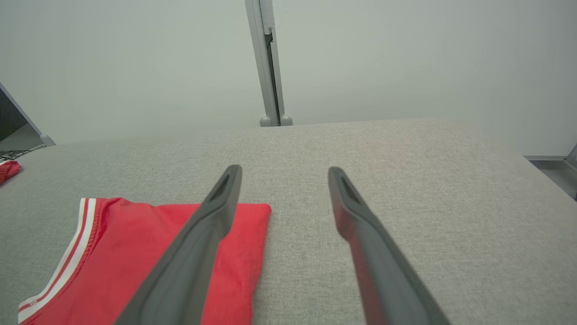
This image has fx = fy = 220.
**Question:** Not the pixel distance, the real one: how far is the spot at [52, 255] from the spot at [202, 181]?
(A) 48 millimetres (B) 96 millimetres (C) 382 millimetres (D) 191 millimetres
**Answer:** D

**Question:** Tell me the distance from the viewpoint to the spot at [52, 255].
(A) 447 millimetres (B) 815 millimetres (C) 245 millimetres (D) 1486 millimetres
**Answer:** C

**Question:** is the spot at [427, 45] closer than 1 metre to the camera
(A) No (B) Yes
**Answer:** B

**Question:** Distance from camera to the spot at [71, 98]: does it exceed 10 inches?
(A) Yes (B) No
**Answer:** A

